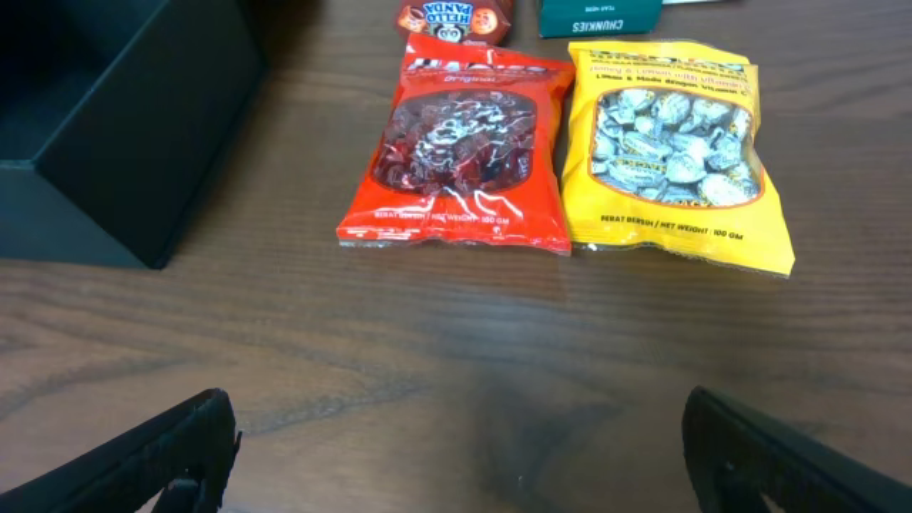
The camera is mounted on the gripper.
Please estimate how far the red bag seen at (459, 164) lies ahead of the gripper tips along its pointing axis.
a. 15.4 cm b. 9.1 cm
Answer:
a. 15.4 cm
